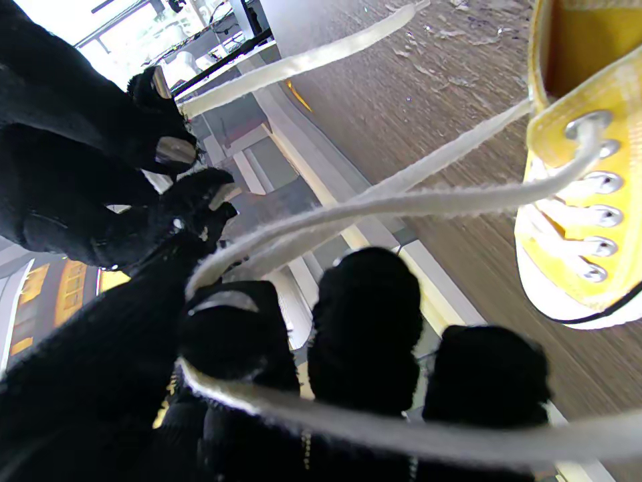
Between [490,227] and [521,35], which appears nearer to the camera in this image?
[521,35]

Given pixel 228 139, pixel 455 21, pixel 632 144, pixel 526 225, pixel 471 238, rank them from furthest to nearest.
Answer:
pixel 228 139, pixel 471 238, pixel 455 21, pixel 526 225, pixel 632 144

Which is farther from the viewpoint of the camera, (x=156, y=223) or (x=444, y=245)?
(x=444, y=245)

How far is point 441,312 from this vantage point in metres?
0.468

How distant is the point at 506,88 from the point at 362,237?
1.040 feet

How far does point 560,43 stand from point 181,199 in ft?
0.470

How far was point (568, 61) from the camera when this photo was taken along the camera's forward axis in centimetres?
13.0

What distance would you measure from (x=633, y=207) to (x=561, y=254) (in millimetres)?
45

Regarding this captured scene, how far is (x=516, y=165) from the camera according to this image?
0.961 feet

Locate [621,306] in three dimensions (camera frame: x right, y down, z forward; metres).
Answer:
(0.134, 0.030, 0.179)

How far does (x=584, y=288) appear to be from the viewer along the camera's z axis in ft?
0.605

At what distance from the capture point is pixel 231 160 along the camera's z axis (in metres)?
0.779

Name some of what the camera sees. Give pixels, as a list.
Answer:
- flat woven lace [396,201]

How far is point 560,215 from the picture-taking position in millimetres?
168

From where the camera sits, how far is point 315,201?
0.630 meters

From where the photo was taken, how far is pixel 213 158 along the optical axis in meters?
0.800

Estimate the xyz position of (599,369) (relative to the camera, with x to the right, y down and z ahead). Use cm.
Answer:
(19.9, 9.2, 28.2)

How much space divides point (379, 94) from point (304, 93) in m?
0.342
